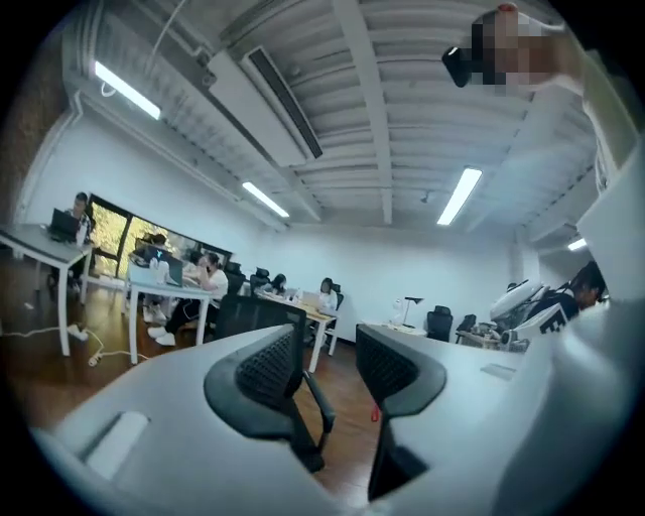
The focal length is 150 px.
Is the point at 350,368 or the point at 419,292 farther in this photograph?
the point at 419,292

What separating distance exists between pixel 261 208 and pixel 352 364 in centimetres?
350.2

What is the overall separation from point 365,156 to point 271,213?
257.5 centimetres

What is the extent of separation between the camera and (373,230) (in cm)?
310.4

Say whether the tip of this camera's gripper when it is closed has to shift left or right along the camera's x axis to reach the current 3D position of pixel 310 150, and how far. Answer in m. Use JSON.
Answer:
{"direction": "left", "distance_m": 0.150}

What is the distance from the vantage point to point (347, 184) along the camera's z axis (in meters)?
2.50

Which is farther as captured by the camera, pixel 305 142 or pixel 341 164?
pixel 341 164

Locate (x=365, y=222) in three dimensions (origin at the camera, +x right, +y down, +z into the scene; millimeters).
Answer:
(901, -730, 3157)

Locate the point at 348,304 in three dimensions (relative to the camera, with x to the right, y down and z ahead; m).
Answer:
(0.492, 0.962, 2.903)

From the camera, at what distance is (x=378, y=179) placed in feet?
7.15

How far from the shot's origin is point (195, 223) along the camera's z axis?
8.368ft

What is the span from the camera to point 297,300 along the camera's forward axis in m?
2.16

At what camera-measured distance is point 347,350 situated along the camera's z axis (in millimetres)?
2408

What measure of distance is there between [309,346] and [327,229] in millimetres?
2478

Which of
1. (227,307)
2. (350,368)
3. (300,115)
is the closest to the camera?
(227,307)

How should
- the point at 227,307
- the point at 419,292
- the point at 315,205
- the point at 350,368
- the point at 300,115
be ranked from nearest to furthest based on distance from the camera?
the point at 227,307
the point at 300,115
the point at 350,368
the point at 419,292
the point at 315,205

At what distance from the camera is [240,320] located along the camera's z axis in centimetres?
62.7

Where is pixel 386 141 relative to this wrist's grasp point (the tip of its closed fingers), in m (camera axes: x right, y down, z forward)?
(0.636, -1.224, 1.163)

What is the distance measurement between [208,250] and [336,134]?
333.0cm

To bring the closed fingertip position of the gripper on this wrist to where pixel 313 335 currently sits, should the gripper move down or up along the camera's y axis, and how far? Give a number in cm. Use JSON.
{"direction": "down", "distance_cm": 126.5}

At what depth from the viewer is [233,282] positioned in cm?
172.7

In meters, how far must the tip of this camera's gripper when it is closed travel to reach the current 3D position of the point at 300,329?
0.70

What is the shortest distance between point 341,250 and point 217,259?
2.36 m

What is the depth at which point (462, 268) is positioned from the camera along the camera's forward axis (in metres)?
2.26

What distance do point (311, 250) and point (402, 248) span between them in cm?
196.5

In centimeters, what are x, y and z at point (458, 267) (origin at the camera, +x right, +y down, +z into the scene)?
(251.1, 21.3, 229.4)

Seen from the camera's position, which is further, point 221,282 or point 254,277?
point 254,277
